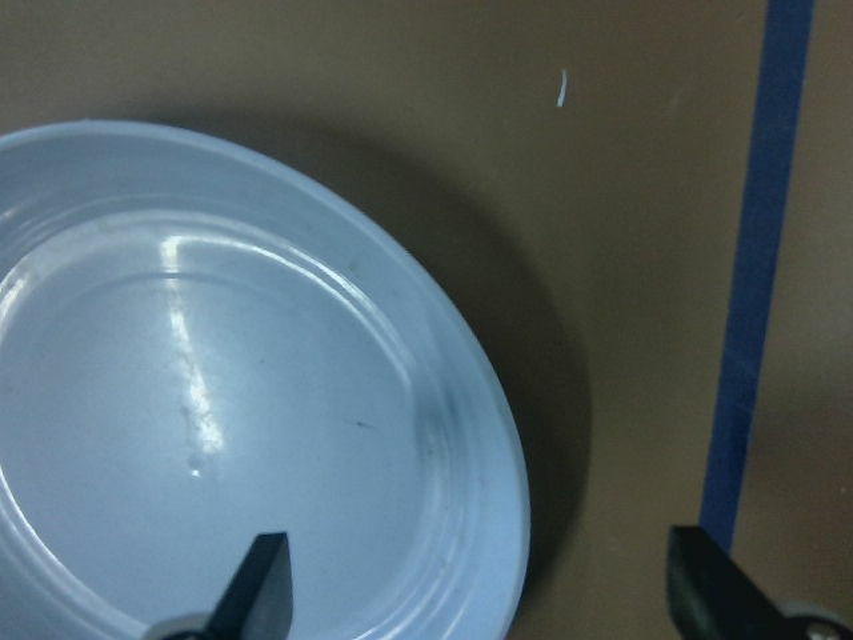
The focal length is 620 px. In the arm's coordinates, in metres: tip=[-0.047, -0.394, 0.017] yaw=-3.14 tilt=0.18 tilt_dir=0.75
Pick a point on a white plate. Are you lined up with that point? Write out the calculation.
White plate: pixel (232, 366)
Going straight down, the gripper lands at: (477, 517)
Gap right in the image: about -0.070 m
Gap up in the image: about 0.040 m
Image right, in the arm's axes = (cos(yaw), sin(yaw)) = (cos(-3.14), sin(-3.14)) = (-1.000, -0.002)
Image up, in the arm's axes = (-sin(yaw), cos(yaw)) = (0.002, -1.000)
Move = gap right * image right + gap up * image up = -0.070 * (-1.000, -0.002) + 0.040 * (0.002, -1.000) = (0.070, -0.040) m
Goal = tip + move = (-0.047, -0.394) + (0.070, -0.040) = (0.023, -0.434) m
Length of the move = sqrt(0.070^2 + (-0.040)^2) = 0.081 m
Lined up (within 0.02 m)? 0.081 >= 0.02, so no
